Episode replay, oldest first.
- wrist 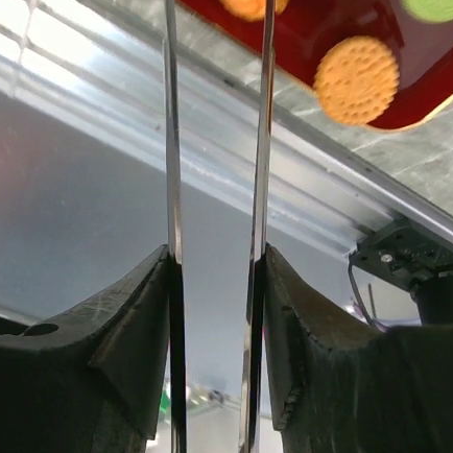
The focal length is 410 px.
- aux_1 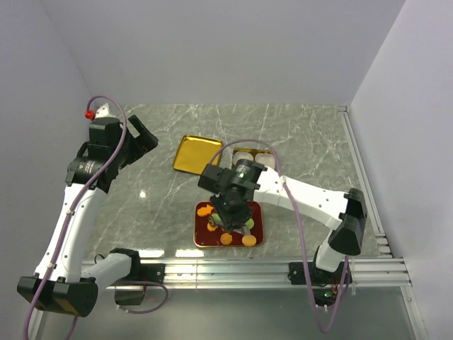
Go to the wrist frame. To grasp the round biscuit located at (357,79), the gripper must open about 49 millimetres.
